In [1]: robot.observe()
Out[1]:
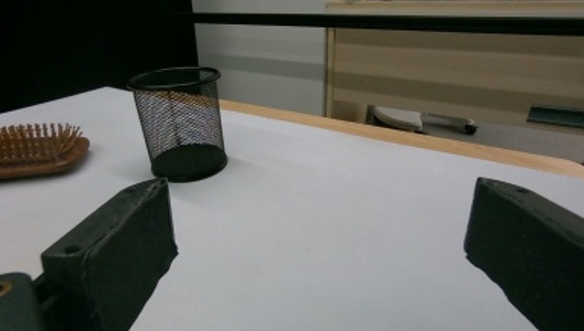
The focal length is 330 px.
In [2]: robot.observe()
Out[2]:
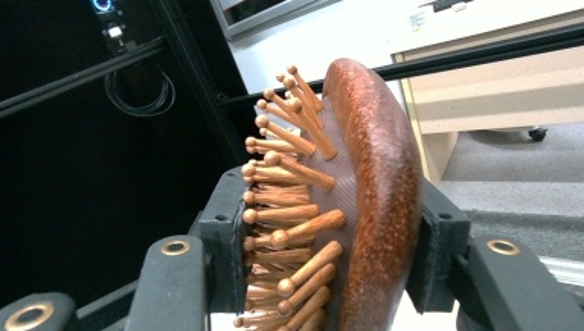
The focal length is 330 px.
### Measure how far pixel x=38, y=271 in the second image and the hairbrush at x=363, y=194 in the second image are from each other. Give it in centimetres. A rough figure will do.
138

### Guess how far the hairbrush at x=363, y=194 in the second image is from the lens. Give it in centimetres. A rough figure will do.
7

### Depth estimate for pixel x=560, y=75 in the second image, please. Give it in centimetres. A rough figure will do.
102

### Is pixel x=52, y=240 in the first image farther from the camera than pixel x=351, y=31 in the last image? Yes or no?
no

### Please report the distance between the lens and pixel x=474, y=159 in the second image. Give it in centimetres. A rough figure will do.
161

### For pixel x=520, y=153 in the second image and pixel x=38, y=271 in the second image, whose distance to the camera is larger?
pixel x=520, y=153 in the second image

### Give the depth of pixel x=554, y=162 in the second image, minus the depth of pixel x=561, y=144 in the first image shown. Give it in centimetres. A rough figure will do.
-38

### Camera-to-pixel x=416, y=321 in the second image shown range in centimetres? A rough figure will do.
37

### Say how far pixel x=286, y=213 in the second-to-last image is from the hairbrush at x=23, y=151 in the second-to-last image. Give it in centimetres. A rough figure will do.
30

